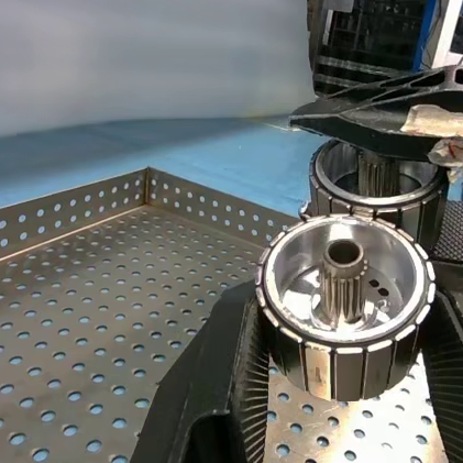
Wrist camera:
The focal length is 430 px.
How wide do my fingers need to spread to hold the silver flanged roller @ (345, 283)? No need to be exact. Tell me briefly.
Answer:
The physical width of the silver flanged roller @ (345, 283) comes out to 31 millimeters.
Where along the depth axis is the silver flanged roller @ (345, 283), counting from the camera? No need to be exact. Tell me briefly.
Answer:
Looking through the camera, the silver flanged roller @ (345, 283) is about 80 millimeters away.
